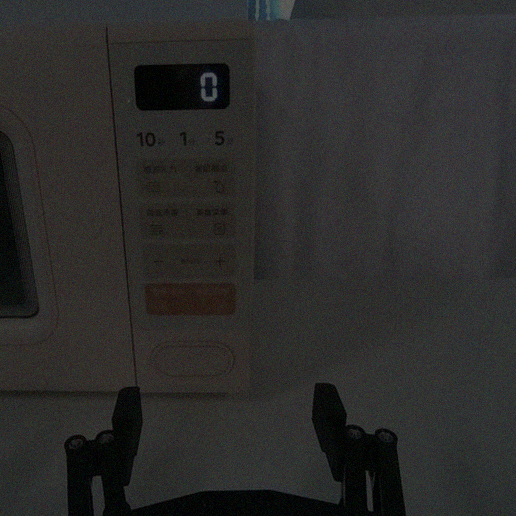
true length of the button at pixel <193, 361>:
5.7 centimeters
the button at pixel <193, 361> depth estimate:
29.7 centimeters
